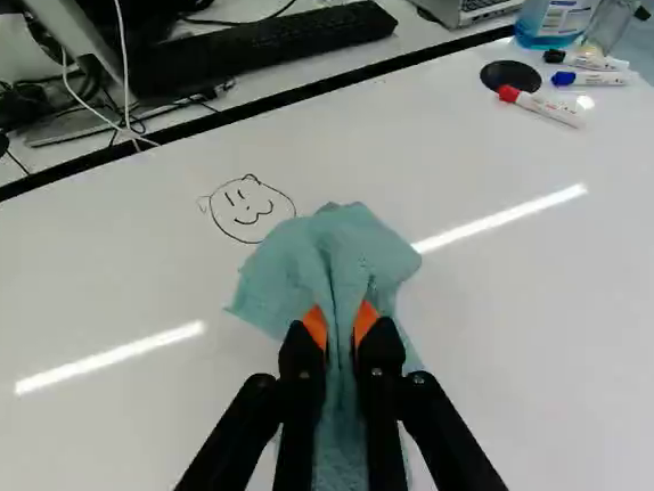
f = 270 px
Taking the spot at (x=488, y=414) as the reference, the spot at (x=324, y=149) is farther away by 6.9 in.
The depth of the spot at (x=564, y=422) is 7.9 in.
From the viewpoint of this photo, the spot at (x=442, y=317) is 10.0 in away.
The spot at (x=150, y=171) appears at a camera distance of 15.8 in.
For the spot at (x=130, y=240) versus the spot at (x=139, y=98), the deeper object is the spot at (x=139, y=98).
